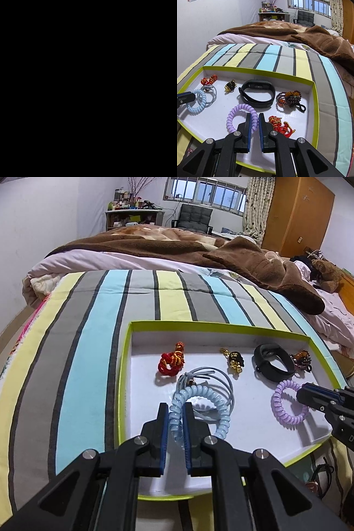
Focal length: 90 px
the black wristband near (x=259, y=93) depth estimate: 171 mm
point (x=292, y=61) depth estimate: 257 mm
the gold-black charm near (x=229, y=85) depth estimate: 169 mm
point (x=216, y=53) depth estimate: 316 mm
